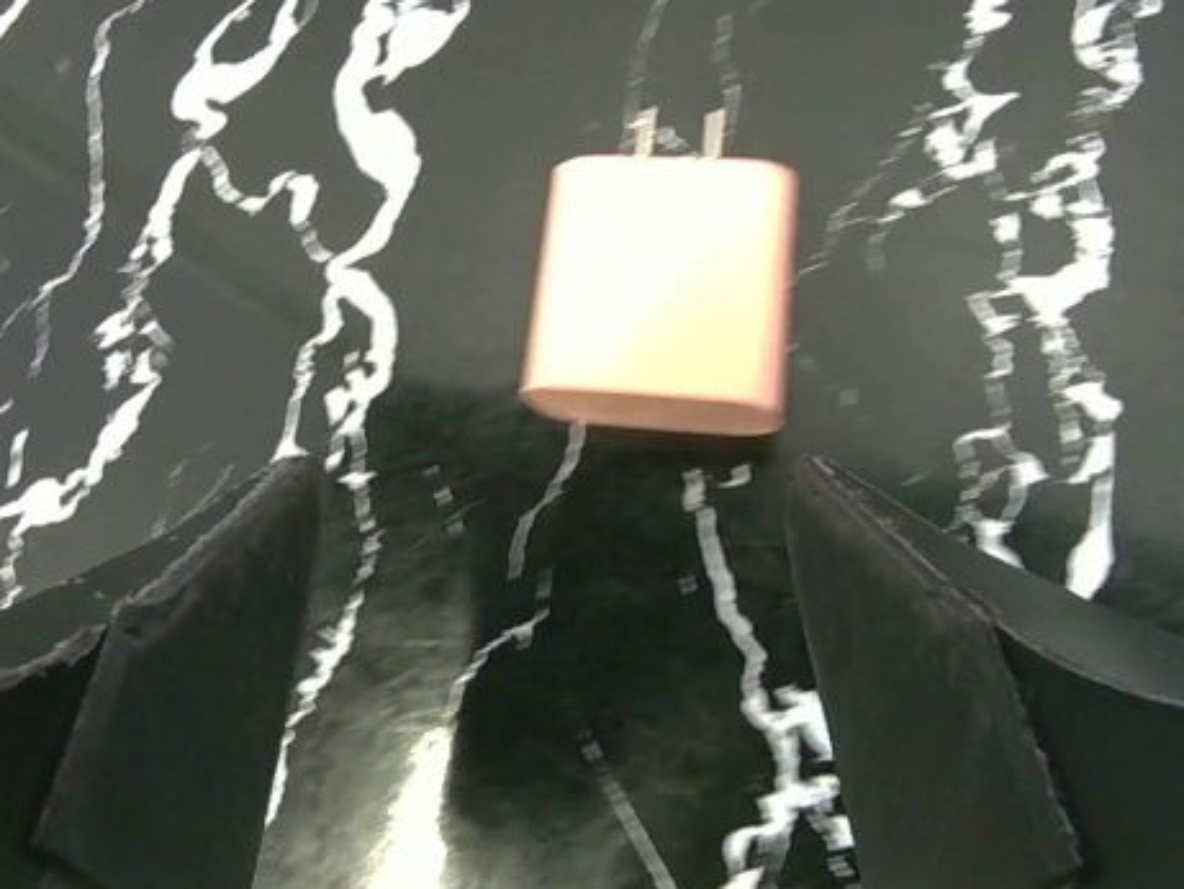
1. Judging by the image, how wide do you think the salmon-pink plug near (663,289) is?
0.042 metres
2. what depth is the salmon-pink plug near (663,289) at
0.165 metres
